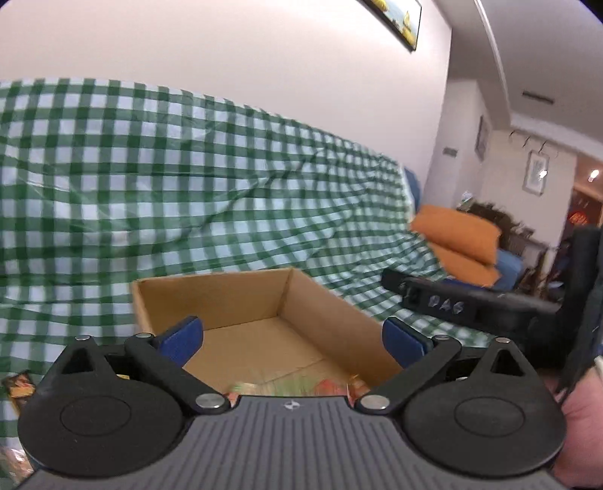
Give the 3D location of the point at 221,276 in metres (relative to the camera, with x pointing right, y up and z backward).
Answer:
(-0.110, -0.037, -0.413)

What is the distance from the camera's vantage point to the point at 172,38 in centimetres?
55.5

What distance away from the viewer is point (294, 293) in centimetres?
50.2

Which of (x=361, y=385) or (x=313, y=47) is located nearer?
(x=361, y=385)

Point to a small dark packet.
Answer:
(17, 383)

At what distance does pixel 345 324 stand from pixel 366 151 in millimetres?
903

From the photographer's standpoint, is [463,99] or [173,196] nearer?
[173,196]

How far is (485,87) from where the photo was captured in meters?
2.303

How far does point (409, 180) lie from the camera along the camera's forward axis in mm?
1397

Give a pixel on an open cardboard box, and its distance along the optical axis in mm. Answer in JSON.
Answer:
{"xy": [328, 313], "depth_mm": 444}

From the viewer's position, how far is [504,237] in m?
2.194

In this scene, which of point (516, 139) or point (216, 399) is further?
point (516, 139)

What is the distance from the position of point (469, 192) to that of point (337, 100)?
9.654ft

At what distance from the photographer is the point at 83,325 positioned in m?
0.363

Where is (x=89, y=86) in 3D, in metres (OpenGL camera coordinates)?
(-0.432, 0.350, -0.393)

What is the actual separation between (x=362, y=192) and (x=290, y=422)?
40.69 inches

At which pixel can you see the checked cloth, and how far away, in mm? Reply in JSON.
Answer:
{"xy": [151, 189], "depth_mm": 536}

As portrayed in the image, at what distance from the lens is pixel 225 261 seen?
0.628 meters

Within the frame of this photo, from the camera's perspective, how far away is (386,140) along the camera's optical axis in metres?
1.381

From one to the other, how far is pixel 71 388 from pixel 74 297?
519mm
